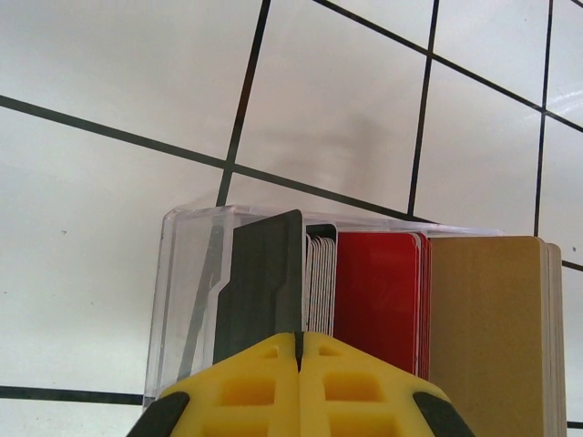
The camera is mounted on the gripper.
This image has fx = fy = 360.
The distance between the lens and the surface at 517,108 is 0.234 m.
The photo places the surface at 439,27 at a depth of 0.215 m.
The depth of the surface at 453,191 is 0.207 m.
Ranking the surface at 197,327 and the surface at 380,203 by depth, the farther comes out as the surface at 380,203.
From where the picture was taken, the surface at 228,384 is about 0.069 m away.
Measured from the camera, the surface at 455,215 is 0.206 m away.
